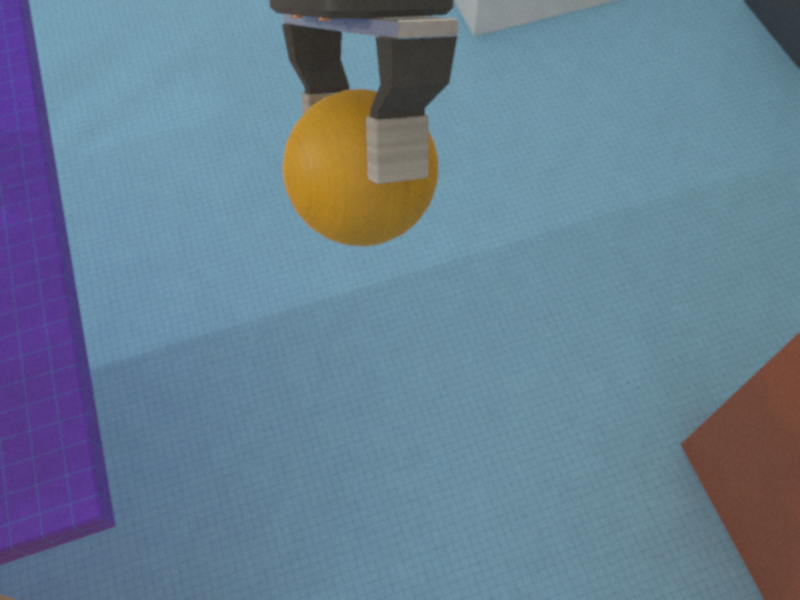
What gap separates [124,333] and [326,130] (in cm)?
105.3

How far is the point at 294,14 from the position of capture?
1.017ft

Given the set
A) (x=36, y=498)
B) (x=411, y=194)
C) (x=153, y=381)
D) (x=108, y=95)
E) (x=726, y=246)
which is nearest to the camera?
(x=411, y=194)

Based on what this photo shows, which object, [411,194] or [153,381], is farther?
[153,381]

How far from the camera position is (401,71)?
0.266m

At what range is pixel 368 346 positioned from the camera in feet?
4.103

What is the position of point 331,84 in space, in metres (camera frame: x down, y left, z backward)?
(-0.102, 0.032, -0.358)

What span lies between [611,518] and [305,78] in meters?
0.944

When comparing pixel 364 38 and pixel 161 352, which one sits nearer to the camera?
pixel 161 352

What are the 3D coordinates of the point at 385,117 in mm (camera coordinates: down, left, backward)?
(-70, 6, -289)

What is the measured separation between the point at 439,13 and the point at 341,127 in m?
0.058

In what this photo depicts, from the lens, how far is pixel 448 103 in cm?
150.5

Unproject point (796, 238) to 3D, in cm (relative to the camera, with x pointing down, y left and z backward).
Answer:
(-11.0, -71.0, -135.3)

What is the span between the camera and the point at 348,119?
30.8 cm

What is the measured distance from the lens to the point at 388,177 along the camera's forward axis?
0.297 meters

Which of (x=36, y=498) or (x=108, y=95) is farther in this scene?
(x=108, y=95)

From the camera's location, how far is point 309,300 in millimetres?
1292

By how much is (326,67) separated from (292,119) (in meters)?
1.161

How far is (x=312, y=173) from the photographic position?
31.1 centimetres

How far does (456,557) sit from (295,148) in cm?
89.7

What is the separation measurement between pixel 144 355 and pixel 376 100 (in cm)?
105.6

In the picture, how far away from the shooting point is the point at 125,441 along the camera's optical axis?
1173 mm

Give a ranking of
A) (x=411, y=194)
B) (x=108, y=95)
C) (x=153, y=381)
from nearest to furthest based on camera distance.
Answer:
(x=411, y=194) → (x=153, y=381) → (x=108, y=95)
